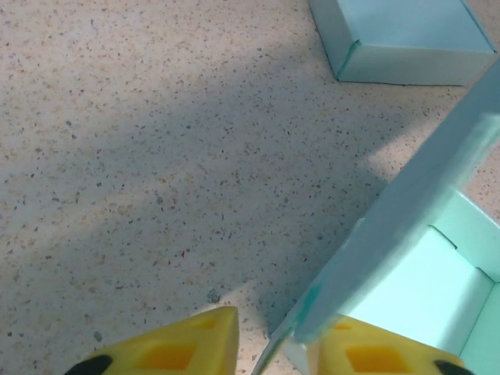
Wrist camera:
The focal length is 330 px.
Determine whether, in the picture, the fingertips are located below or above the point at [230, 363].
In the picture, the fingertips are above the point at [230, 363].

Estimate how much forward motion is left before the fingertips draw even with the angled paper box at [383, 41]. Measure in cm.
Approximately 23.9 centimetres.

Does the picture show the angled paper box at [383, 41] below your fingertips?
No.

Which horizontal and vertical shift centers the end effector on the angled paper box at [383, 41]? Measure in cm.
About 9.1 centimetres right and 6.8 centimetres up.

